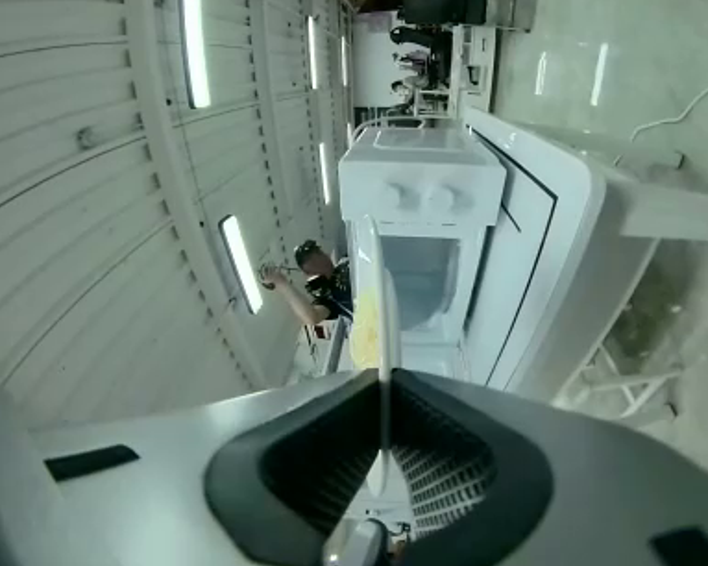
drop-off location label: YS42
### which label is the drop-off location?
YS42

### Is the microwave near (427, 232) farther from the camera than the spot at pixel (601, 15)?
Nope.

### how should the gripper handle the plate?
Hold it firmly by the rim, move slowly.

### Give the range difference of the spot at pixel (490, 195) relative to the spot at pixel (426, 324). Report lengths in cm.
Just about -31.9 centimeters.

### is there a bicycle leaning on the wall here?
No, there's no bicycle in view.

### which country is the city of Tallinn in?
Estonia

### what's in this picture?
A gripper with black fingers holds a white plate with something yellow on it in front of a white appliance with two knobs, with people in the background of a room with strip lights.

